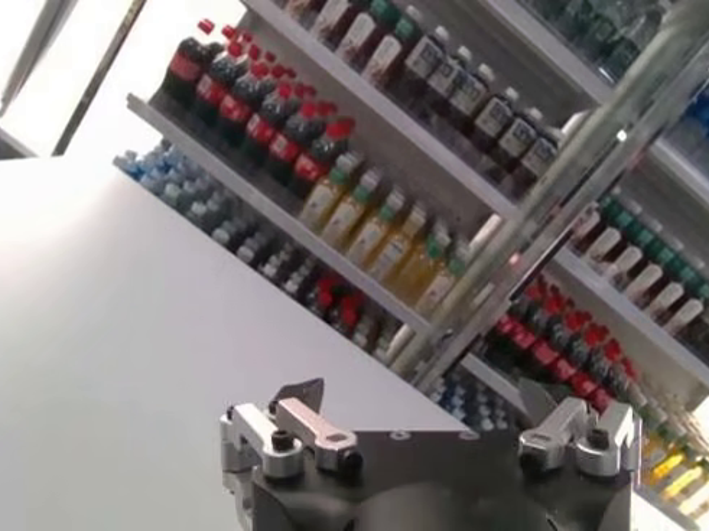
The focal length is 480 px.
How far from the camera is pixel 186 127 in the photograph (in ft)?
3.826

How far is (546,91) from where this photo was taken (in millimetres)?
1253

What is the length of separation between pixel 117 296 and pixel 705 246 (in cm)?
162.1

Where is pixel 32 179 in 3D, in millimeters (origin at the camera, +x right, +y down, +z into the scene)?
(-321, -86, 505)

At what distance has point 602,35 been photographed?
106.8 cm

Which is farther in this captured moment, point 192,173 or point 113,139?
point 113,139

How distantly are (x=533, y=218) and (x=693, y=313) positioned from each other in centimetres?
52.5

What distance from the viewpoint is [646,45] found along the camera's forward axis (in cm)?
106.5

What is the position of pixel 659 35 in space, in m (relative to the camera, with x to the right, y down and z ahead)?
(0.716, -0.541, 1.060)

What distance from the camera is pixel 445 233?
119.6 cm

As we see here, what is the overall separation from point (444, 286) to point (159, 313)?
82.3 centimetres

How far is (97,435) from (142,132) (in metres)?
1.586

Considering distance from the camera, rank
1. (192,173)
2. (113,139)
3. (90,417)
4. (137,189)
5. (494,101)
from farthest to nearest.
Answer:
1. (113,139)
2. (192,173)
3. (494,101)
4. (137,189)
5. (90,417)

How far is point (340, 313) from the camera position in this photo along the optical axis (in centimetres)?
123.4

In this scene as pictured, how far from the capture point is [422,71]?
1106 millimetres

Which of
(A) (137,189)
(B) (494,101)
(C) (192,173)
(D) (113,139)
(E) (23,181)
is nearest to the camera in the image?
(E) (23,181)

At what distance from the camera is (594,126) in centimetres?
105.4

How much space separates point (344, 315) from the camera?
48.43 inches

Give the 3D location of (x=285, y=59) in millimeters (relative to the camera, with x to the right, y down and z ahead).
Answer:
(-199, -602, 1426)

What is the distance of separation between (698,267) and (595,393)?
1.360 feet

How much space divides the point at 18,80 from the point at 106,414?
6.402 ft

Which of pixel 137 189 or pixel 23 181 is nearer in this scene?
pixel 23 181
